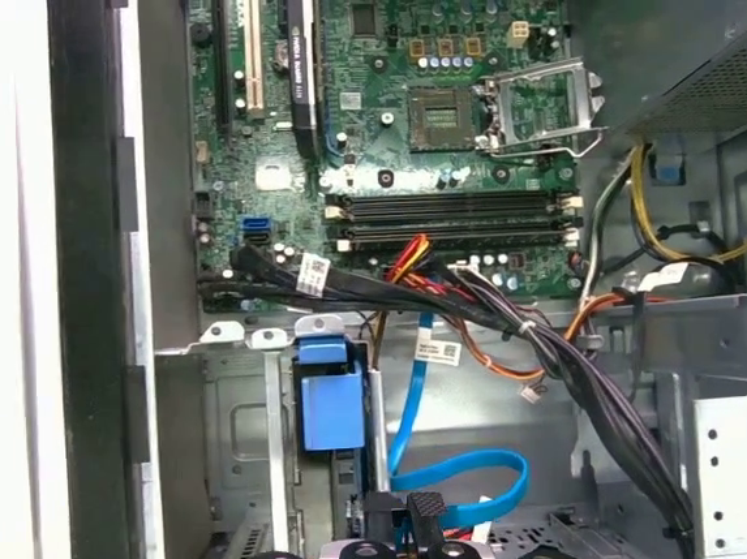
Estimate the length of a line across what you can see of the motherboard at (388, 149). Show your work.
Actual size: about 22.8 cm
Endpoints: (194, 149), (561, 149)
Apparent size = 561 - 194 = 367 px
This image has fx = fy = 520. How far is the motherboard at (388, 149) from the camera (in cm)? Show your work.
Depth = focal length * actual size / apparent size = 520 * 22.8 / 367 = 32.3 cm
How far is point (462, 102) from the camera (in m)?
0.332
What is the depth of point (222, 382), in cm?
33.1
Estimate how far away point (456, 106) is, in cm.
33.2
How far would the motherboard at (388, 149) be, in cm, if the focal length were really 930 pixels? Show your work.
Depth = focal length * actual size / apparent size = 930 * 22.8 / 367 = 57.8 cm
